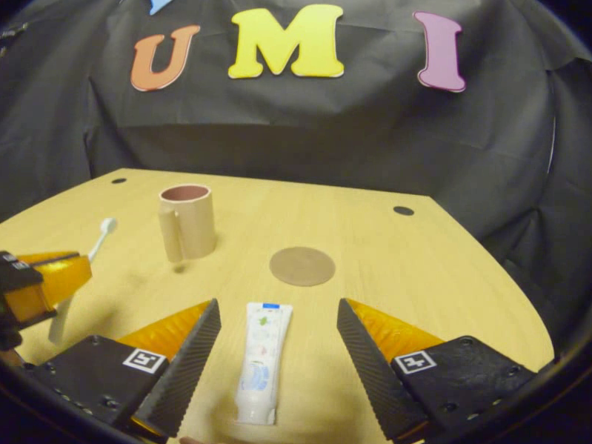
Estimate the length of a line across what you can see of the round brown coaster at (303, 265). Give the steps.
Real size ≈ 9.2 cm
Edge pixels: (270, 266), (335, 266)
Size in the image = 335 - 270 = 65 px
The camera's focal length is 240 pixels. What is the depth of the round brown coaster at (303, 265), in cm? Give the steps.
Distance from the camera = focal length * real size / size in the image = 240 * 9.2 / 65 = 34.0 cm
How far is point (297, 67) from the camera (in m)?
0.592
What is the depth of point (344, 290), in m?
0.271
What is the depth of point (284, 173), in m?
0.710
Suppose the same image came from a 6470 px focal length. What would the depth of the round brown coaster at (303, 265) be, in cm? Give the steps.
Distance from the camera = focal length * real size / size in the image = 6470 * 9.2 / 65 = 915.8 cm
